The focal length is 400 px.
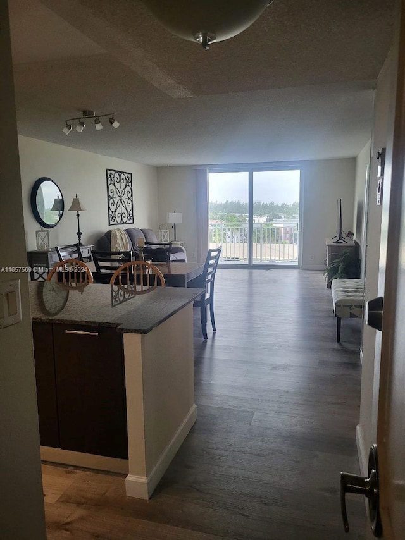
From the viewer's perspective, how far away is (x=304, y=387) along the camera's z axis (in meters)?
3.08

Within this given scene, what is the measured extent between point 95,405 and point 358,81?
2947 millimetres

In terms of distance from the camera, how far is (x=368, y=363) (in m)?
2.14

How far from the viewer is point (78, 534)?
173 centimetres

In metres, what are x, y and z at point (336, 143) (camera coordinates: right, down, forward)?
(2.10, -1.99, 6.26)

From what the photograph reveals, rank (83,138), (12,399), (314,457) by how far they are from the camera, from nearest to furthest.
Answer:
(12,399), (314,457), (83,138)

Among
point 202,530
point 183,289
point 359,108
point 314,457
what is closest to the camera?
point 202,530

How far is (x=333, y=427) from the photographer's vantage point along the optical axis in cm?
252

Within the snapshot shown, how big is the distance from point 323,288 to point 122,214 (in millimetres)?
4163

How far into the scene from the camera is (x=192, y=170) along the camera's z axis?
9.38m

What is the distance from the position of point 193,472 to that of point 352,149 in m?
6.40

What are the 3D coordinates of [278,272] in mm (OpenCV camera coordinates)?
(1623, 61, 8547)

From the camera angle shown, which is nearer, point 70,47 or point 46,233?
point 70,47

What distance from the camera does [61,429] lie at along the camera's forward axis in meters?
2.14

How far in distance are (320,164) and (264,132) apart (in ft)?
12.2

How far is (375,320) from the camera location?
0.72m

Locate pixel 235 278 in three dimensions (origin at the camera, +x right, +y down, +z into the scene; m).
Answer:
(0.66, 0.17, 7.91)

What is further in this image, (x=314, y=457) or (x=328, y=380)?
(x=328, y=380)

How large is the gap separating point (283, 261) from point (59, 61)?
725 centimetres

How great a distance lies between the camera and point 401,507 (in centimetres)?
48

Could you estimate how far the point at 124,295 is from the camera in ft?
8.43

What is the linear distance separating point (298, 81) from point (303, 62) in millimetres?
249

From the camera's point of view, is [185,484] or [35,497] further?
[185,484]
